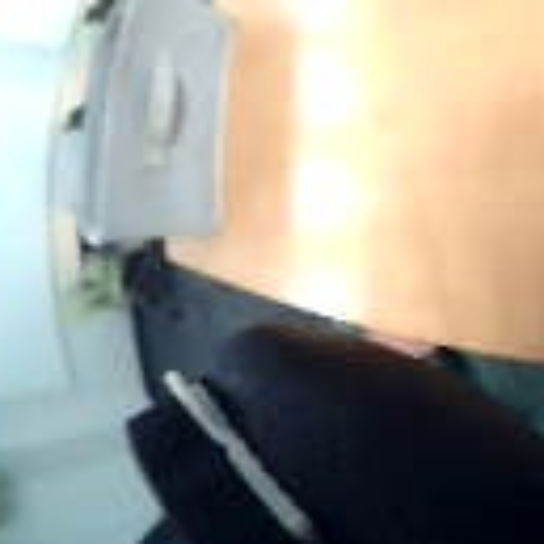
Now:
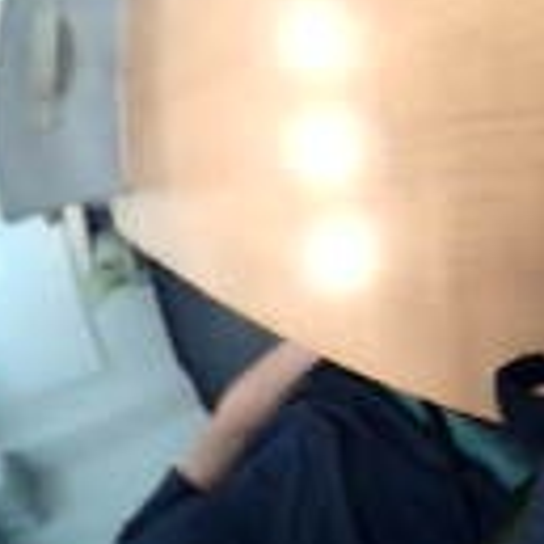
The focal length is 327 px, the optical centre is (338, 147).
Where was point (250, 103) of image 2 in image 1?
[392, 193]
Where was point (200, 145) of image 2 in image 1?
[333, 209]
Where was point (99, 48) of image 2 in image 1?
[205, 107]
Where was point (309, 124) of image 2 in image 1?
[437, 212]
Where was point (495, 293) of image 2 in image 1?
[525, 291]
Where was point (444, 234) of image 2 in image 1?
[505, 267]
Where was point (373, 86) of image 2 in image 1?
[477, 201]
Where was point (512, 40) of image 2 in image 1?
[541, 193]
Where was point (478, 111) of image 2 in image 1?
[524, 218]
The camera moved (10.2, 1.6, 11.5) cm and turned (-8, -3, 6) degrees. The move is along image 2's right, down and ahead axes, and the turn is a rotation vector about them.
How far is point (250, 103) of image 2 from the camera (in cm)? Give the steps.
In image 1: (392, 193)
Lens distortion: small
Corrected for the turn = (392, 193) rotated by (8, 3, -6) degrees = (411, 141)
Disparity in x = 411 - 250 = 161 px
Pixels from centre = 411 - 338 = 73 px
Depth = (focal length × move right - pixels from centre × move ahead) / disparity = (327 × 10.2 - 73 × 11.5) / 161 = (3335.4 - 839.5) / 161 = 2495.9 / 161 = 15.5 cm
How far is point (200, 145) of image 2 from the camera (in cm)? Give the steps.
In image 1: (333, 209)
Lens distortion: too large to triangulate
Depth ≈ 19.6 cm
